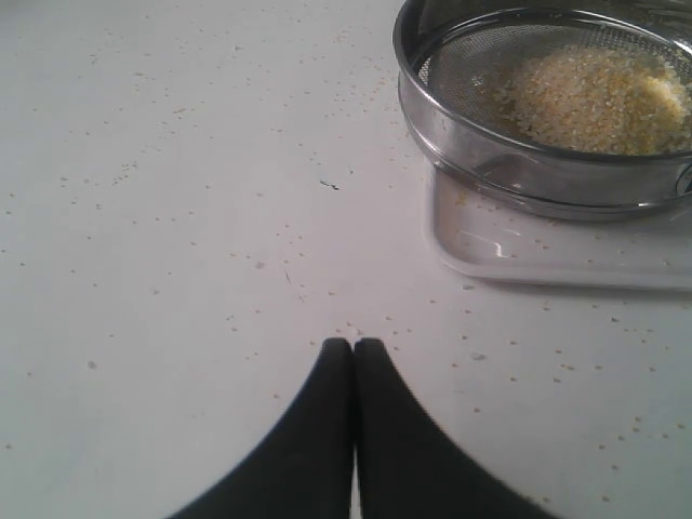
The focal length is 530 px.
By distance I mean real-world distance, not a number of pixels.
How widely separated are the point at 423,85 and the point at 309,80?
0.473 feet

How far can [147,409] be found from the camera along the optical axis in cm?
23.8

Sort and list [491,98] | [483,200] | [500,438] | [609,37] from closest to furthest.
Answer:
[500,438] < [483,200] < [491,98] < [609,37]

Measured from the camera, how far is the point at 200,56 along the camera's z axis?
0.43 metres

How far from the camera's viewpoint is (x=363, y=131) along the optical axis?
1.147 feet

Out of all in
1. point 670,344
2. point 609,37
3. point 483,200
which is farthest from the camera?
point 609,37

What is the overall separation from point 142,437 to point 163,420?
1.1 cm

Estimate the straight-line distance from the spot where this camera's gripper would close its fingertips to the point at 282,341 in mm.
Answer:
140

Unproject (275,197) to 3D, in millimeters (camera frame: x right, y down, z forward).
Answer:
(-41, -23, 318)

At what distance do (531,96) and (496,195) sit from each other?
8.1 centimetres

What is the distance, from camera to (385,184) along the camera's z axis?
0.32m

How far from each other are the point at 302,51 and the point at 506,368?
292 millimetres

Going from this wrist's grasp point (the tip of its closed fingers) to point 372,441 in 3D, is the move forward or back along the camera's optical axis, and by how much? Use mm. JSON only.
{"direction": "back", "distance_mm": 43}

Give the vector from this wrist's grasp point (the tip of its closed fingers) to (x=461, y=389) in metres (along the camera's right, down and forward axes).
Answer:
(0.049, 0.035, 0.112)

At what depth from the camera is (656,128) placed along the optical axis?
0.967 ft

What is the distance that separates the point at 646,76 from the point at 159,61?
0.34 meters

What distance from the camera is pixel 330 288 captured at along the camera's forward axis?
273 millimetres

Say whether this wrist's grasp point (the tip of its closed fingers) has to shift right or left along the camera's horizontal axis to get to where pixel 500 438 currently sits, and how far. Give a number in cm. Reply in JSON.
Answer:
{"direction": "right", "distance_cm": 6.1}

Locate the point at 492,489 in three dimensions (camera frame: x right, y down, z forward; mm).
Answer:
(18, 31, 65)

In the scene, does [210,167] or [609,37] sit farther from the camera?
[609,37]

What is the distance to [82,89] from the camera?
0.41 meters

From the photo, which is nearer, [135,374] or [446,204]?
[135,374]

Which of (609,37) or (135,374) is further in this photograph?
(609,37)

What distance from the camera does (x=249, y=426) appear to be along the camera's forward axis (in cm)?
22.9

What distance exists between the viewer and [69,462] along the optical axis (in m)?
0.23

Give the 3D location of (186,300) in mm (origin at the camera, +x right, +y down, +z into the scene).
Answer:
(-81, 33, 275)

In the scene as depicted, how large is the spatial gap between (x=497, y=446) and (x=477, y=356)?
0.131ft
